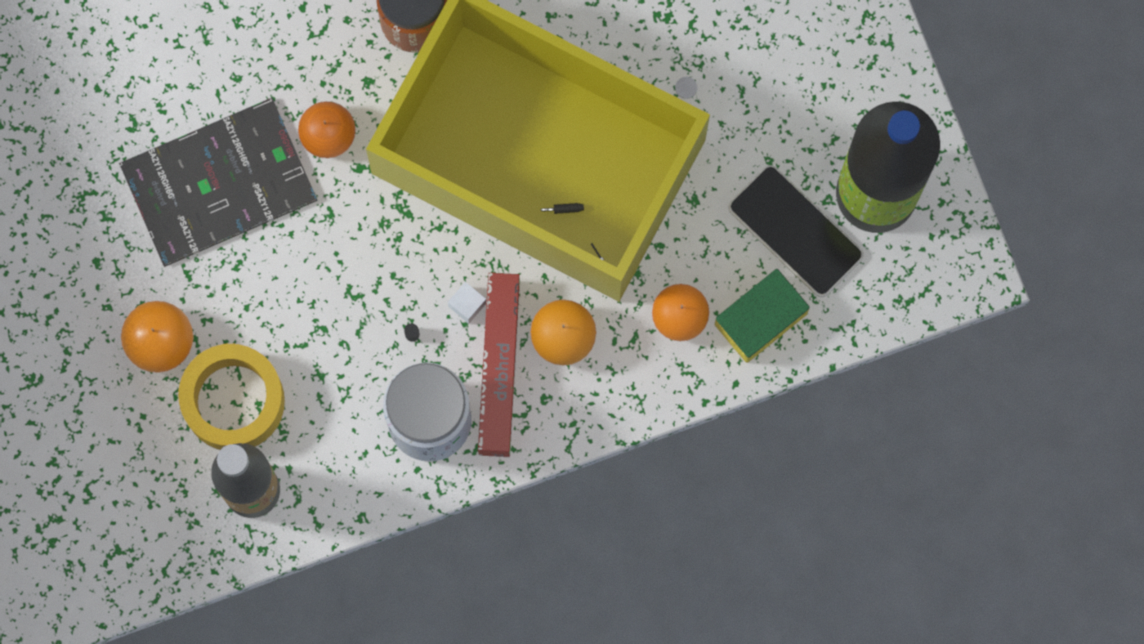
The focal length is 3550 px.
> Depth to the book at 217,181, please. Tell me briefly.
Around 3.80 m.
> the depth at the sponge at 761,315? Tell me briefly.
The camera is 3.75 m from the sponge at 761,315.
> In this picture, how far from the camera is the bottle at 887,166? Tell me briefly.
That's 3.55 m.
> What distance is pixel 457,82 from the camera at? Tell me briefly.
That's 3.83 m.
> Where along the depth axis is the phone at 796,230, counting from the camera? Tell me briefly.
Somewhere near 3.79 m.
